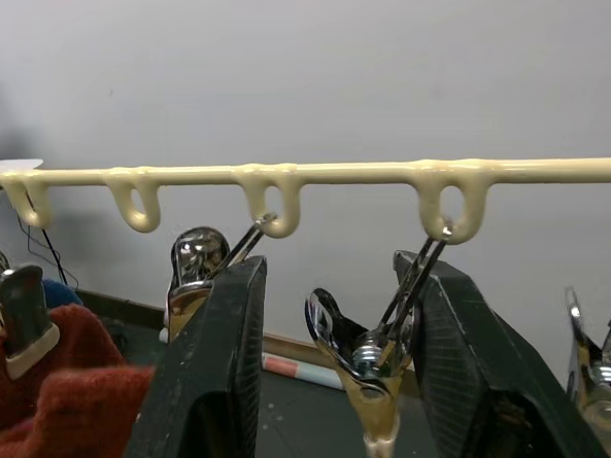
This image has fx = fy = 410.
[request] What's the range from the camera to the metal clips at <364, 354> (metres)?
[reply] ~0.085m
[request] What's the range from the camera to the spot at <331, 354> (metres)?
[reply] ~0.092m
[request] What's the range from the camera to the spot at <403, 275> (metres)?
[reply] ~0.093m
[request] What's the range from the camera to the spot at <404, 169> (metres)?
[reply] ~0.088m
[request] What's the range from the camera to the spot at <437, 310> (metres)?
[reply] ~0.079m
[request] What's the range from the camera to the spot at <511, 163> (metres)?
[reply] ~0.083m
[request] Give the depth of the spot at <307, 168> relative to the camera. I need it in metres.
[reply] ~0.097m
